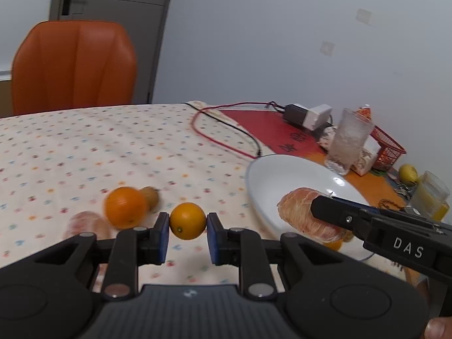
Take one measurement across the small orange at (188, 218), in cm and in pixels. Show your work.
Real size ≈ 2.4 cm
Edges: (188, 202), (188, 240)
Size in pixels = 240 − 202 = 38 px
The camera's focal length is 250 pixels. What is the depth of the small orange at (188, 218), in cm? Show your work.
Depth = focal length × real size / size in pixels = 250 × 2.4 / 38 = 15.8 cm
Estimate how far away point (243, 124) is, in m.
0.56
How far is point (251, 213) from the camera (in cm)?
29.7
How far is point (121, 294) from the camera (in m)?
0.06
